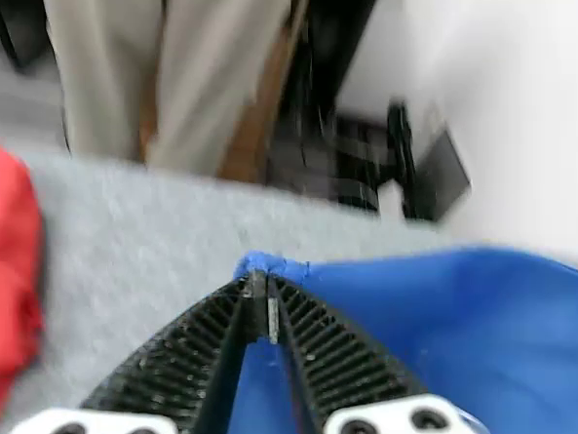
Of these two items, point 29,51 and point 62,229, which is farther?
point 29,51

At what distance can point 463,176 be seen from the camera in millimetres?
1059

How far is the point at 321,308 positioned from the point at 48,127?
4.915 feet

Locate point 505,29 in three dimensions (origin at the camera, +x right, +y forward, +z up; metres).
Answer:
(0.458, 0.943, 0.397)

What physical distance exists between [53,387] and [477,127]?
38.55 inches

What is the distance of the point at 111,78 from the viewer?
2.360 feet

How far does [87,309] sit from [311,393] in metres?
0.350

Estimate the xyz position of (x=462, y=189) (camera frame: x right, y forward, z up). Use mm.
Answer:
(413, 1063, 65)

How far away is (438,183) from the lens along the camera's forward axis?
115.3 cm

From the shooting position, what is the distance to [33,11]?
1487 mm

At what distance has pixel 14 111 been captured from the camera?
1.373 m

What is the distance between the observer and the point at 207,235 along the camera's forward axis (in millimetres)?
453

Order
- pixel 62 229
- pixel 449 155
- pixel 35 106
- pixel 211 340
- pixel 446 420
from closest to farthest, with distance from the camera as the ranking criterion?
pixel 446 420 < pixel 211 340 < pixel 62 229 < pixel 449 155 < pixel 35 106

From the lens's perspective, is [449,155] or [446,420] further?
[449,155]

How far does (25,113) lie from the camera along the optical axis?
4.534 feet

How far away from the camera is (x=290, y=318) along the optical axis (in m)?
0.111

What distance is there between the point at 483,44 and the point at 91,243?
3.127 feet

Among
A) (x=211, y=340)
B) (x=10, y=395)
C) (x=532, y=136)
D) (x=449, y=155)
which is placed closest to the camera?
(x=211, y=340)

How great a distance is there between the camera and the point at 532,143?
0.874 meters

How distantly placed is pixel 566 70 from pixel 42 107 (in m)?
1.430

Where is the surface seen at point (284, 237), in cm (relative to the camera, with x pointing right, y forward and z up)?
(-0.5, 46.9, -2.2)

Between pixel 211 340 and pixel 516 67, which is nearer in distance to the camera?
pixel 211 340
